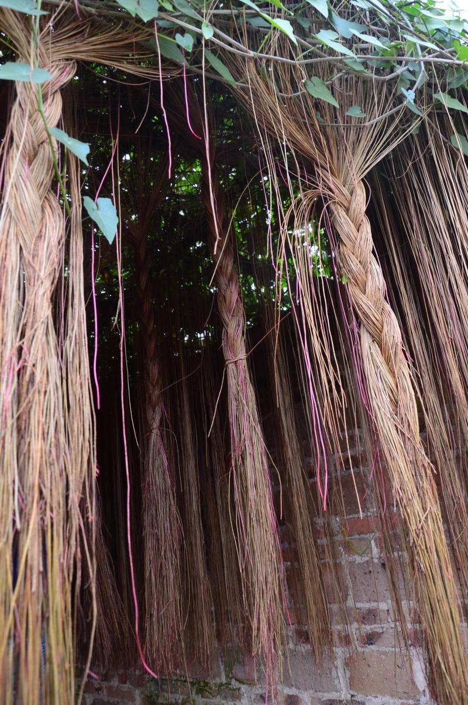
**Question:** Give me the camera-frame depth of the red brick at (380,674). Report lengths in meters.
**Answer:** approximately 2.178 m

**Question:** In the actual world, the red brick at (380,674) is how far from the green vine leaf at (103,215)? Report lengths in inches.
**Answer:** approximately 59.4 in

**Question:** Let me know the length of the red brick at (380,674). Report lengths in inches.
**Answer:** approximately 8.2 in

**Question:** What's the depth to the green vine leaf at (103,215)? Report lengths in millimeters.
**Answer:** approximately 1457 mm

